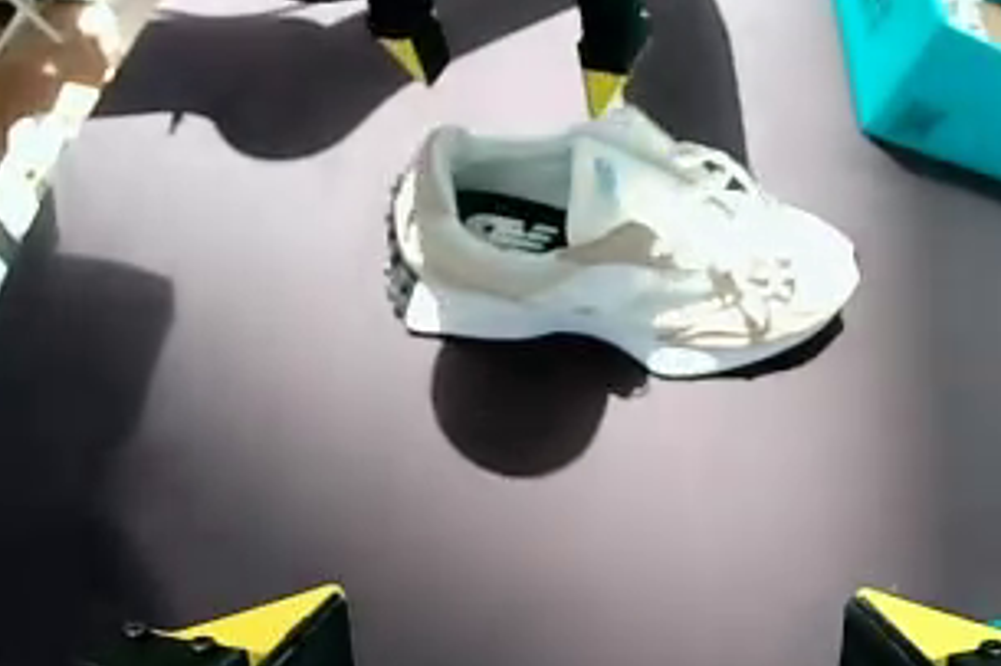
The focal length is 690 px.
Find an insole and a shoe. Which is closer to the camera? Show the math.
Insole: pixel (500, 218), depth ~ 39.4 cm
Shoe: pixel (625, 234), depth ~ 33.5 cm
Compare the depths: 33.5 < 39.4
Closer: shoe
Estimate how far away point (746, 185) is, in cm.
42.5
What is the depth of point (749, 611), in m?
0.376
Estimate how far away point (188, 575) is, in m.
0.320
